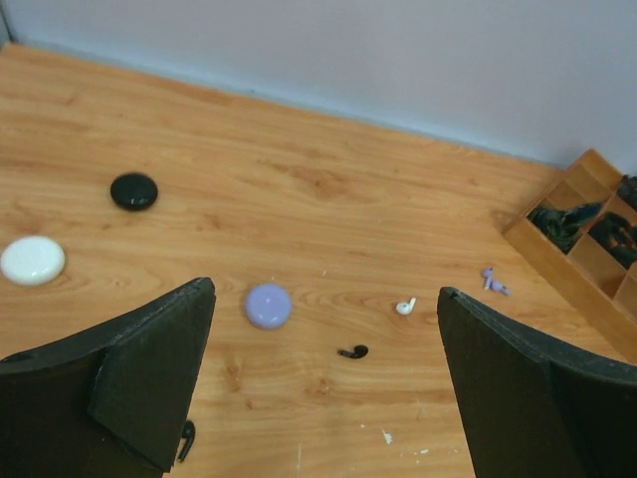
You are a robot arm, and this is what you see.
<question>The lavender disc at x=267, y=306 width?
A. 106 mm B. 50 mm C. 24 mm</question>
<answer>B</answer>
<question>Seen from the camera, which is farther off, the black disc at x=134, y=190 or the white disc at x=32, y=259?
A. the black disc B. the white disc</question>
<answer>A</answer>
